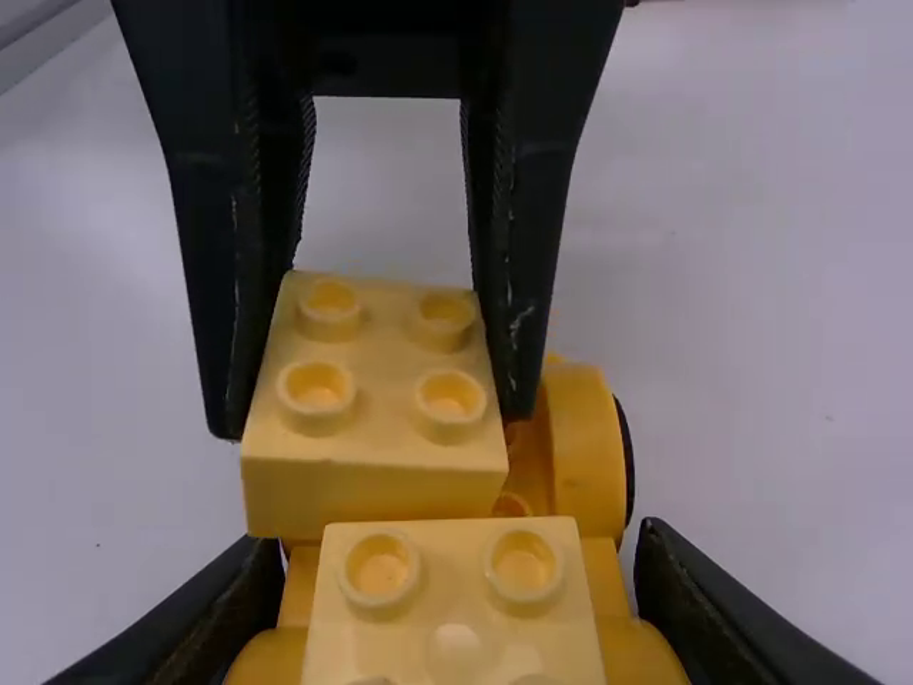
The in-plane displacement between the gripper axis and the yellow wheeled build at (588, 444) amounts to 2.0 centimetres right and 2.1 centimetres up.
